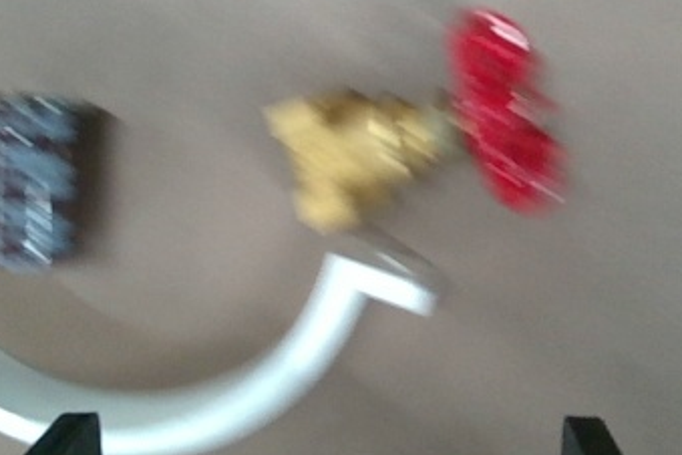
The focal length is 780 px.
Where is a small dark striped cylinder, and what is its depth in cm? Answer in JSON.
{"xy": [33, 176], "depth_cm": 21.9}
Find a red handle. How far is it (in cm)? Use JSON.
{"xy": [501, 109], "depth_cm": 18.8}
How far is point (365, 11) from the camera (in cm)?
22.5
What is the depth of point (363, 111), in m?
0.21
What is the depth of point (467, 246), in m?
0.23
